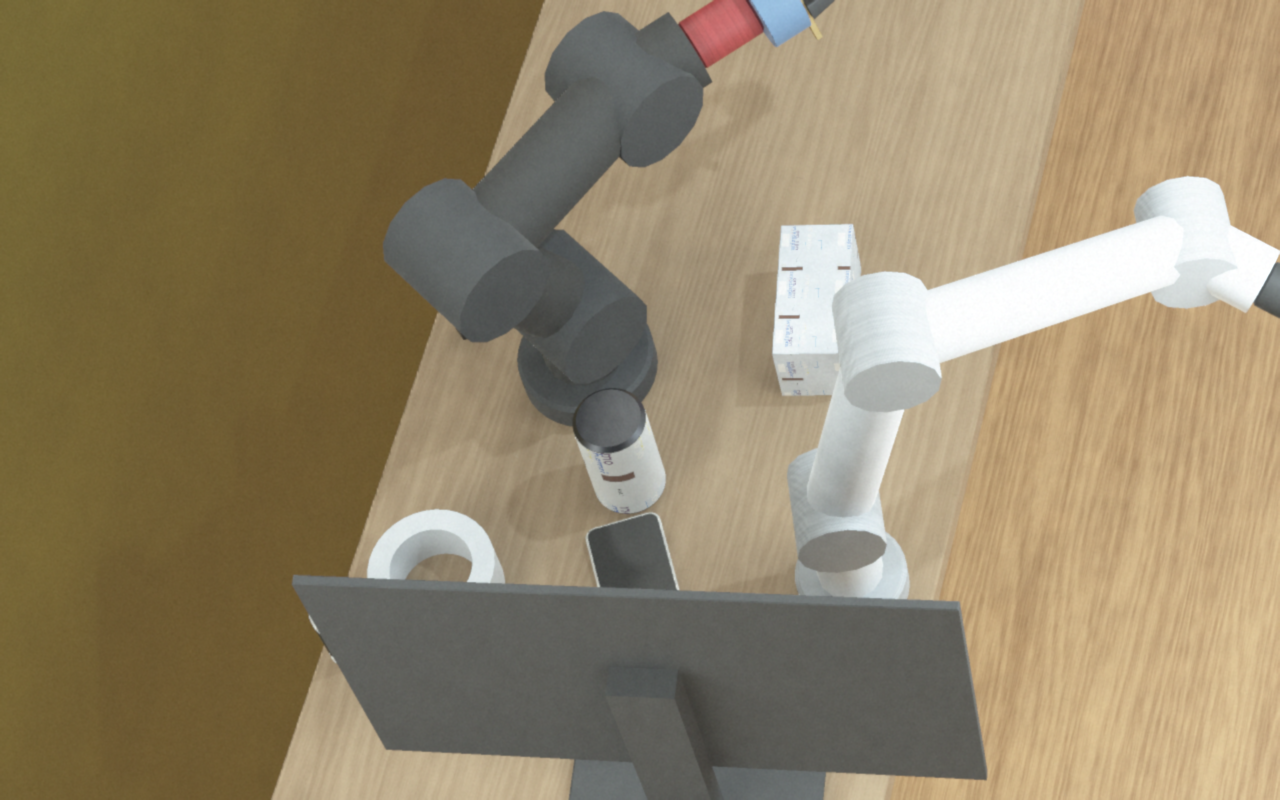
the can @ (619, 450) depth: 2.7 m
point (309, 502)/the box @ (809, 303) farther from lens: point (309, 502)
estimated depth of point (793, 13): 2.8 m
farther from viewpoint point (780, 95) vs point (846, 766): point (780, 95)
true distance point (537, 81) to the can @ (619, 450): 0.5 m
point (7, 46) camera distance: 2.8 m
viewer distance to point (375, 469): 3.8 m
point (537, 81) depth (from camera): 3.1 m
